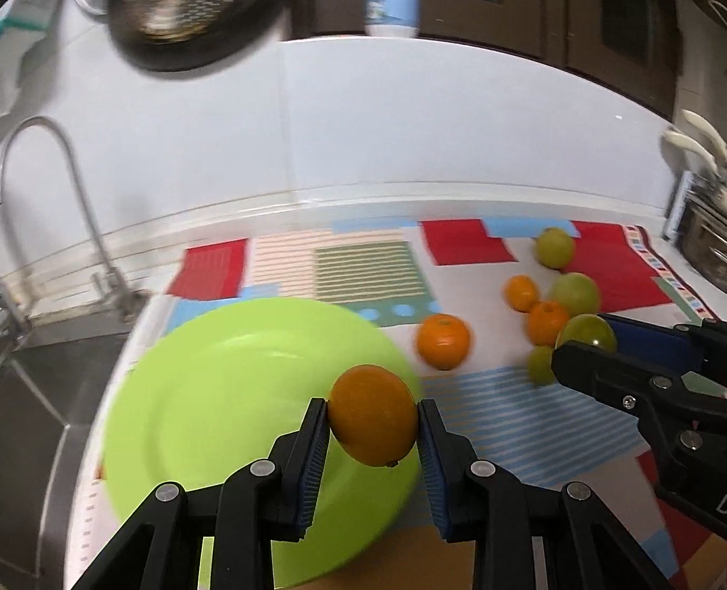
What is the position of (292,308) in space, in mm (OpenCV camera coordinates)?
(-58, 11, 261)

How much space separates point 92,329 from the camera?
0.996ft

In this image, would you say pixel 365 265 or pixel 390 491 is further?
pixel 365 265

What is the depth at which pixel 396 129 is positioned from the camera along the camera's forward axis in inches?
13.67

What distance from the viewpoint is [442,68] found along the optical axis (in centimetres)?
30.2

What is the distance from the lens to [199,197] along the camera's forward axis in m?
0.36

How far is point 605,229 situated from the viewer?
1.327 feet

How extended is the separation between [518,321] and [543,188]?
0.871ft

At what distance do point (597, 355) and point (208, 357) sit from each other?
0.25 meters

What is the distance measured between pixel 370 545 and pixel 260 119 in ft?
1.30

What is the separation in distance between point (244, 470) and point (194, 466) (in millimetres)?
128

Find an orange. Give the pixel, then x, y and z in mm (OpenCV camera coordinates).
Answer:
(374, 414), at (4, 40, 103)

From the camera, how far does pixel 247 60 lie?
0.27m

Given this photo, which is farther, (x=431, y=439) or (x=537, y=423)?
(x=537, y=423)

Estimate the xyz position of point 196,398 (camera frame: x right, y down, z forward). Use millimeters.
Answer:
(-121, 72, 203)

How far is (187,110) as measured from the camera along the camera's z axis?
28.9 centimetres

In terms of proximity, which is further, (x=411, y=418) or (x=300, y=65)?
(x=300, y=65)

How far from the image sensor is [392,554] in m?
0.13

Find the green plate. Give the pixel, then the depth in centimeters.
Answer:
(217,416), 19.3 centimeters
